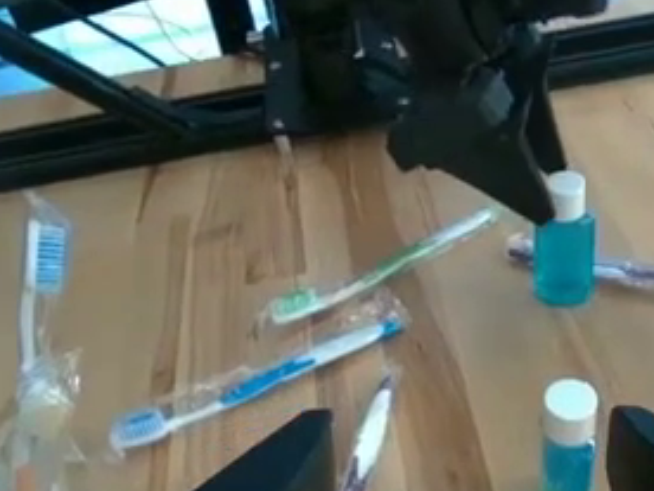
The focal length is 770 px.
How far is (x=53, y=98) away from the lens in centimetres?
79.3

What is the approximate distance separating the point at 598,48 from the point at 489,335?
366mm

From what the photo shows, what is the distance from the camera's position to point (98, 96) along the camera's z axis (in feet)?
2.134

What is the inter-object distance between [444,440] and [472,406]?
0.027 meters

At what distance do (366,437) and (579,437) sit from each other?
5.37 inches

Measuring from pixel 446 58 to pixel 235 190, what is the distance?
0.941ft

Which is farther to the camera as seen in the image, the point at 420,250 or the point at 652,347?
the point at 420,250

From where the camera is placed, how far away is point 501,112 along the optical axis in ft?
1.113

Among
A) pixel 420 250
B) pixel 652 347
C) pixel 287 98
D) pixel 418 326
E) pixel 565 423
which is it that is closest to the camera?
pixel 565 423

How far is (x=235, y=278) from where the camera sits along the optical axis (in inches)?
21.75

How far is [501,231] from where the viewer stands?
0.536 meters

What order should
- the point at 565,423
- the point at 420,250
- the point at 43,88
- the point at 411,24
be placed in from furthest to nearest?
the point at 43,88, the point at 420,250, the point at 411,24, the point at 565,423

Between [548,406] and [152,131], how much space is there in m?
0.469

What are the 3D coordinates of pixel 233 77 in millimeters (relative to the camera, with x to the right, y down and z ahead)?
(-88, -162, 770)

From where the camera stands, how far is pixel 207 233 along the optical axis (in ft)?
1.961

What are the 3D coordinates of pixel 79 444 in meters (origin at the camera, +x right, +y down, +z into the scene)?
(-0.145, 0.118, 0.462)

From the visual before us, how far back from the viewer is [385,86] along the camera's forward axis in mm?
673

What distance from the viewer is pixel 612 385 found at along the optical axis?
0.417 meters

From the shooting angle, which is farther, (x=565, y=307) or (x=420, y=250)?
(x=420, y=250)

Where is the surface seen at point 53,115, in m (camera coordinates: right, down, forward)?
(-0.255, -0.121, 0.762)

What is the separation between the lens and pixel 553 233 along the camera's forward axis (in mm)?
440

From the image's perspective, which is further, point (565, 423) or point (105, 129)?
point (105, 129)

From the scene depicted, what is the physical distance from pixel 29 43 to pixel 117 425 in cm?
32.3
